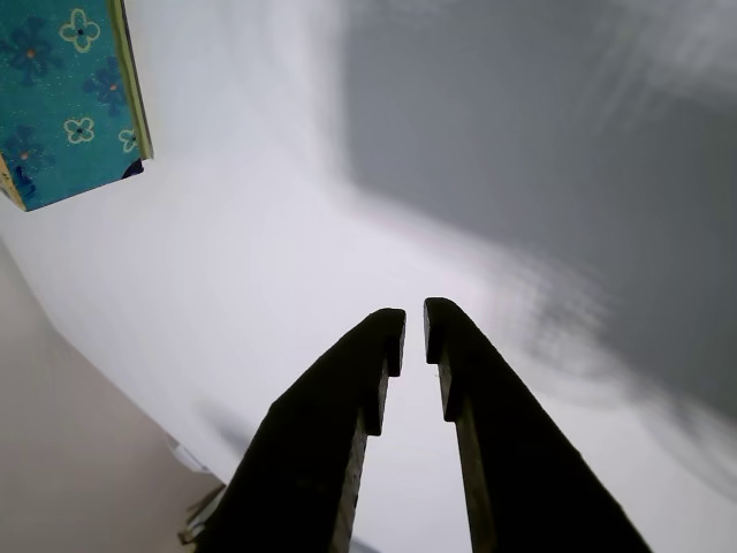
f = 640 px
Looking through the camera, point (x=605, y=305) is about 5.9 in away.
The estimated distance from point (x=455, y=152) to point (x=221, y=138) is 3.7 in.
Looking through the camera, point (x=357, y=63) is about 6.2 in away.
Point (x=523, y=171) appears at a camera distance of 5.8 in.
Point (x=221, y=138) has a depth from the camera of 8.1 in.
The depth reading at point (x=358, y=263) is 7.6 in.
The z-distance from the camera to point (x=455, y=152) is 6.1 in.
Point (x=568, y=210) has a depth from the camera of 5.7 in.
